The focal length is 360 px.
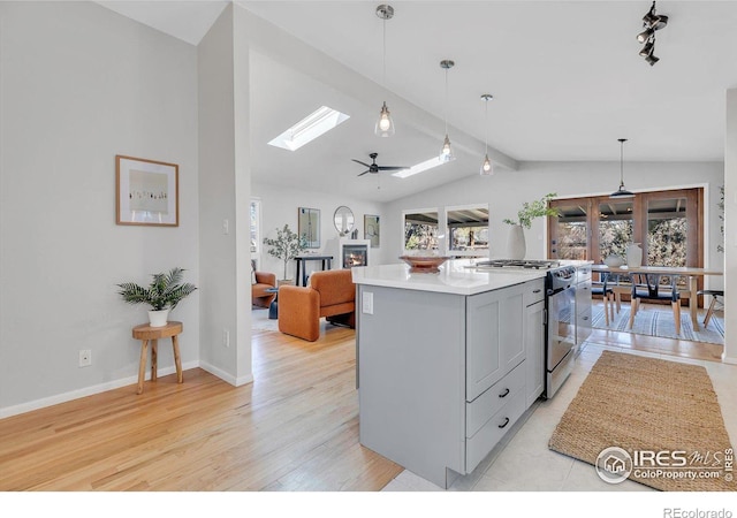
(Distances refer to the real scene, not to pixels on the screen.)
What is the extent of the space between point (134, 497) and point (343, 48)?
3405 mm

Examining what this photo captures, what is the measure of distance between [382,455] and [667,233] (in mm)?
6844

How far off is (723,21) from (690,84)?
97cm

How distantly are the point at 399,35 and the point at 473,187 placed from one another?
5788 mm

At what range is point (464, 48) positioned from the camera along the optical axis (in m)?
2.86

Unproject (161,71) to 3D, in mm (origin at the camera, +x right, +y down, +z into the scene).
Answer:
(-1647, -1491, 2852)

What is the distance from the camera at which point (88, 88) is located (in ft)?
8.13

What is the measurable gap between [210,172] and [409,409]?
94.1 inches

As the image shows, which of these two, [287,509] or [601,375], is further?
[601,375]

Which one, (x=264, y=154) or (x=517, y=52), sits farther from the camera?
(x=264, y=154)

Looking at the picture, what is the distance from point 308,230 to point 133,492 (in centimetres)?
645

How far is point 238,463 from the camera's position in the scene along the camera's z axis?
67.0 inches

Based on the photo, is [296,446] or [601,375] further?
[601,375]

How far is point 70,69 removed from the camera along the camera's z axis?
2404 millimetres

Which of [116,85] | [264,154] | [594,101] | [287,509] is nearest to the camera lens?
[287,509]

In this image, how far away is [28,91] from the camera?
224cm

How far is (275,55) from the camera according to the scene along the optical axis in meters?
2.90

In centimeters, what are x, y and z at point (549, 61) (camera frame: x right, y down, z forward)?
(144, -156, 283)

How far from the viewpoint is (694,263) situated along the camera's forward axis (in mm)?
5875

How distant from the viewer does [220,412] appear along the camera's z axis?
88.0 inches

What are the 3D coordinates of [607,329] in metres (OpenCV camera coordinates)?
(2.93, 0.87, 4.39)

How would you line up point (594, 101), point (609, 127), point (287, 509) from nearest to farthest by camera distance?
point (287, 509)
point (594, 101)
point (609, 127)

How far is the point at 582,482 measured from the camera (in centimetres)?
157
